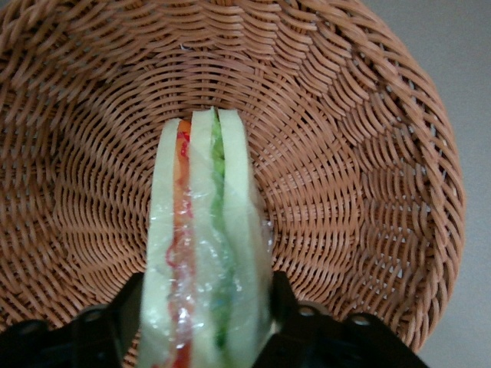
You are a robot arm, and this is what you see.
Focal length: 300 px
Please tell me how far I should go up or down in the gripper's own frame to center on the sandwich at (205,253). I need it in mm. 29 up
Sideways adjustment for the sandwich at (205,253) (mm)? 6 left
